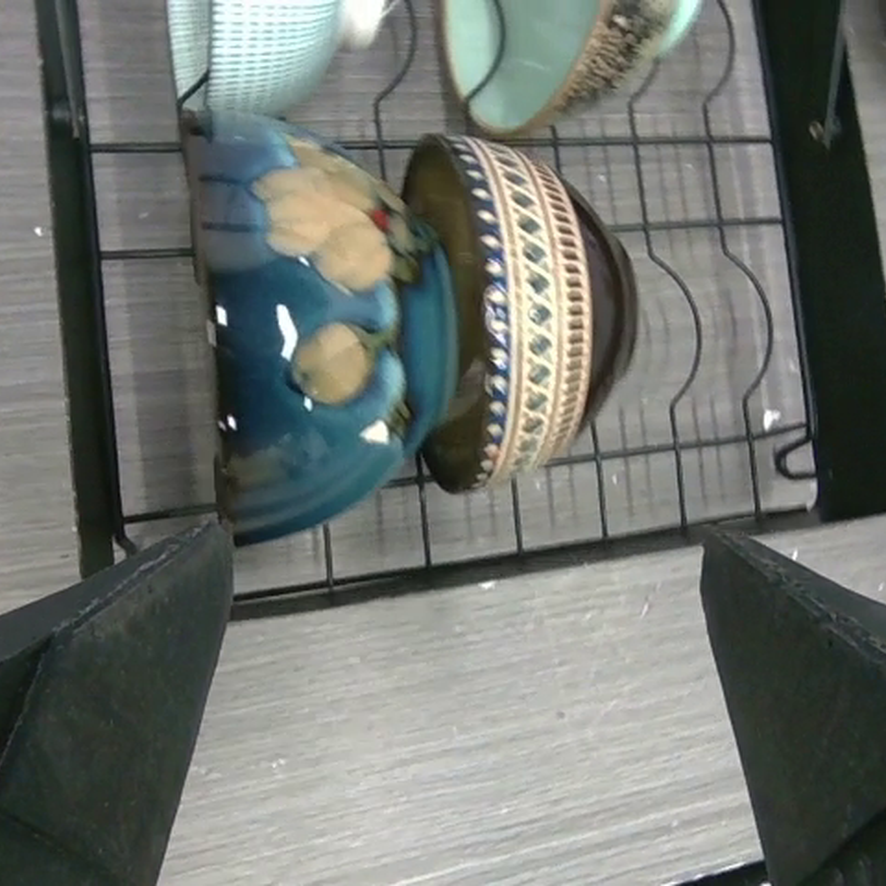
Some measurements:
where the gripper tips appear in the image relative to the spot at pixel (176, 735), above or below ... above
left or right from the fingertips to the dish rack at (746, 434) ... right
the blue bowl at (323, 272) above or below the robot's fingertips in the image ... above
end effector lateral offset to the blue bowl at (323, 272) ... 32 millimetres left
